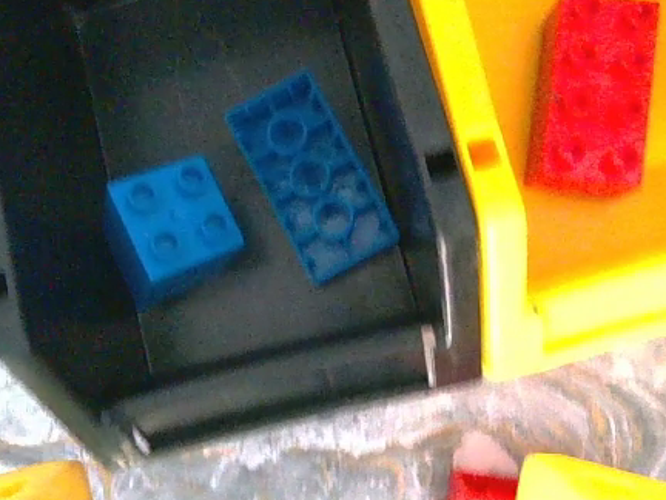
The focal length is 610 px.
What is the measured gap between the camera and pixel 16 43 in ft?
0.572

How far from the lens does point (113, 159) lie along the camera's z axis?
0.735 ft

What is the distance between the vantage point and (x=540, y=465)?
8.6 centimetres

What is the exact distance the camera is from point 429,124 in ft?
0.473

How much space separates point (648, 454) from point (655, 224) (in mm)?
78

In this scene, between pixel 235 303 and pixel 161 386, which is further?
pixel 235 303

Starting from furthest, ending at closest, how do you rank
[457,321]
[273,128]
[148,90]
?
[148,90] > [273,128] > [457,321]

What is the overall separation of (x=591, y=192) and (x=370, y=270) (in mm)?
79

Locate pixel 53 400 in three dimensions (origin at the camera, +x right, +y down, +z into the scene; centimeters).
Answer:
(-7.4, 4.0, 15.5)

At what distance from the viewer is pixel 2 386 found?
218mm

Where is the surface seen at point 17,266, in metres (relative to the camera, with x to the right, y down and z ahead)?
(-0.079, 0.004, 0.146)

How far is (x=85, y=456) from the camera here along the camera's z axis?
0.701 feet

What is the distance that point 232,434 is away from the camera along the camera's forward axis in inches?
7.19

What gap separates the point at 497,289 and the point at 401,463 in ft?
0.287

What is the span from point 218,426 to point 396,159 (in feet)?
0.314

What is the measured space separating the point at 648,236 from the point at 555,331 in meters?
0.066

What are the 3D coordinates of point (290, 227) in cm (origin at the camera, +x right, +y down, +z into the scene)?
(-1.4, -0.7, 19.9)

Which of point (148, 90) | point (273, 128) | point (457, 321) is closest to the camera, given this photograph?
point (457, 321)

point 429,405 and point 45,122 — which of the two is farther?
point 429,405

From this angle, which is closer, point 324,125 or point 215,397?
point 215,397

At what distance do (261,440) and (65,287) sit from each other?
8.9 centimetres

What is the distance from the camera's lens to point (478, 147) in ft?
0.468

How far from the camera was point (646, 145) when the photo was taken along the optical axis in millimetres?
218
